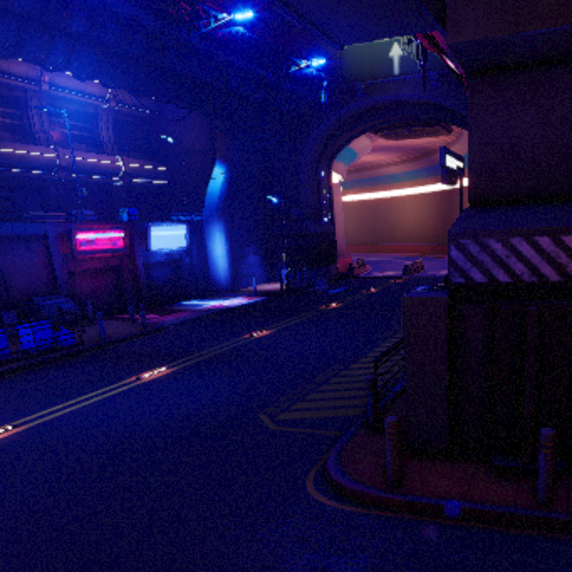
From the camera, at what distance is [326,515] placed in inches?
287

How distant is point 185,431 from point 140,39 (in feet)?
65.1

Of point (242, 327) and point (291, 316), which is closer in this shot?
point (242, 327)

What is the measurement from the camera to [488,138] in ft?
27.7

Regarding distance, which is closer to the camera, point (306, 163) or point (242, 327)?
point (242, 327)

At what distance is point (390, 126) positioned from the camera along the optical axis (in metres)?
42.9

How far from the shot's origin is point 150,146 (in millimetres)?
44169

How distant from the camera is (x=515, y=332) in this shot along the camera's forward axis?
25.2 ft

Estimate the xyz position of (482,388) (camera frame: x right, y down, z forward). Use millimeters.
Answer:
(3157, 1635, 8098)

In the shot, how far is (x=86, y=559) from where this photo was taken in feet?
23.0

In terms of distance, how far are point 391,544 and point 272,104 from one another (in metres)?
31.6

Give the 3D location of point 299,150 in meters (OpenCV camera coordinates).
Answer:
(1.34, -9.30, 40.94)

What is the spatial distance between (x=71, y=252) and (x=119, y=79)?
844cm

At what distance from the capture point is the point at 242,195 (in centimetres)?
3975

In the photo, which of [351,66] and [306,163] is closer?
[351,66]

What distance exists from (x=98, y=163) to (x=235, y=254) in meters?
9.77

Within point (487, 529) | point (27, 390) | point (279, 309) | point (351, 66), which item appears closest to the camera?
point (487, 529)

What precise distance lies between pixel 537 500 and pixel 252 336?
629 inches

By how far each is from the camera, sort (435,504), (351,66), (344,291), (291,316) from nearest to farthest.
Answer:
(435,504), (291,316), (344,291), (351,66)

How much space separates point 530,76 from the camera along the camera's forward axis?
809 centimetres

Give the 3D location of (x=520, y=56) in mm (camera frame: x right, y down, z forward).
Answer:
(3452, -3277, 8011)

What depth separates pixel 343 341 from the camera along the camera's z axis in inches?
765

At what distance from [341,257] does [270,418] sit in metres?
38.0
